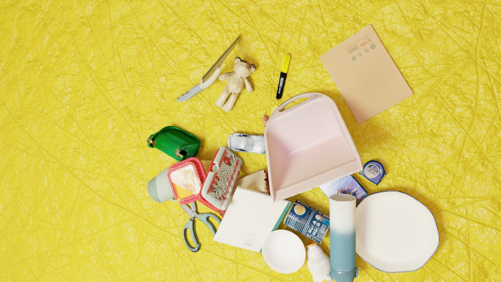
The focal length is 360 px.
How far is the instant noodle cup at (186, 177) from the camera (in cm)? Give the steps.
Edge pixels: (188, 158), (188, 203)
Real size: about 12.9 cm
Apparent size = 203 - 158 = 45 px
Distance = focal length * real size / apparent size = 360 * 12.9 / 45 = 103.2 cm
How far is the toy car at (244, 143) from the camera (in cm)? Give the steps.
Edge pixels: (227, 141), (264, 145)
Real size: about 10.7 cm
Apparent size = sqrt((264 - 227)^2 + (145 - 141)^2) = 37 px
Distance = focal length * real size / apparent size = 360 * 10.7 / 37 = 104.1 cm
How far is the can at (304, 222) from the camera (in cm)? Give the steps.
Edge pixels: (289, 211), (326, 231)
Real size: about 11.3 cm
Apparent size = sqrt((326 - 289)^2 + (231 - 211)^2) = 42 px
Distance = focal length * real size / apparent size = 360 * 11.3 / 42 = 96.9 cm
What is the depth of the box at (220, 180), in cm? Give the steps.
Edge pixels: (231, 151), (210, 208)
Real size: about 16.4 cm
Apparent size = sqrt((231 - 210)^2 + (208 - 151)^2) = 61 px
Distance = focal length * real size / apparent size = 360 * 16.4 / 61 = 96.8 cm
